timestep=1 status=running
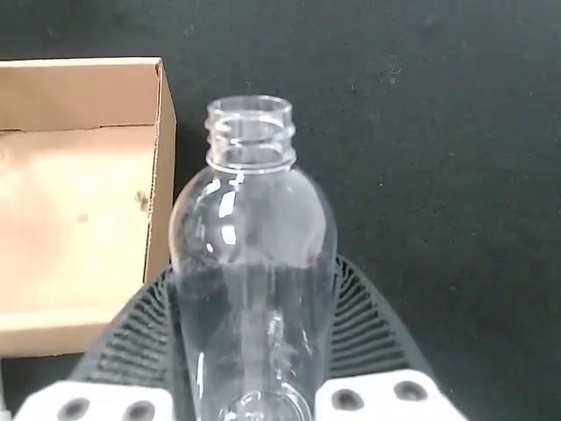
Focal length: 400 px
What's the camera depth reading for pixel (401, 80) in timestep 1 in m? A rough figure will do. 0.28 meters.
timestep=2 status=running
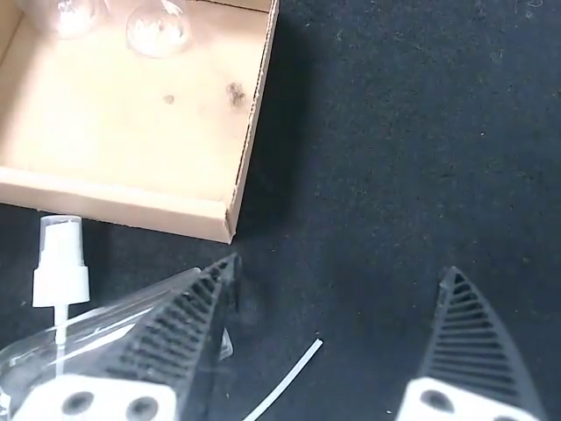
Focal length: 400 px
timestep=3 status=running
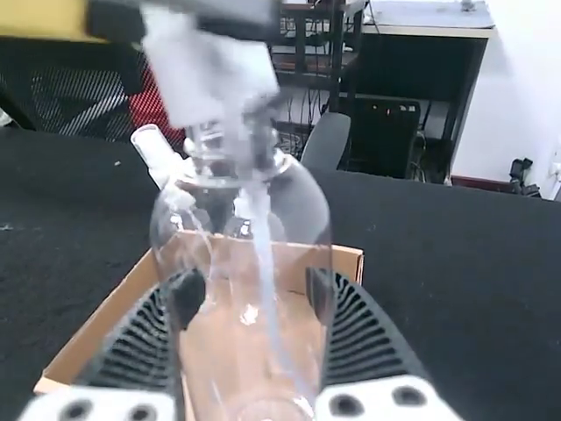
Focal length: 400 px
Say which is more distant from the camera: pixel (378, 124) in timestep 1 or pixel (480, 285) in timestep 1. Pixel (378, 124) in timestep 1.
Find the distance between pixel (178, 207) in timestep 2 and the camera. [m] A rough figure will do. 0.16 meters.
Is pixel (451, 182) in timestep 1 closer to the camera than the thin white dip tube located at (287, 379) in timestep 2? Nope.
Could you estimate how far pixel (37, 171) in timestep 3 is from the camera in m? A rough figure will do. 0.48 meters.
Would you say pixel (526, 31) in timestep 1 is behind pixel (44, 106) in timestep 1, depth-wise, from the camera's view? Yep.
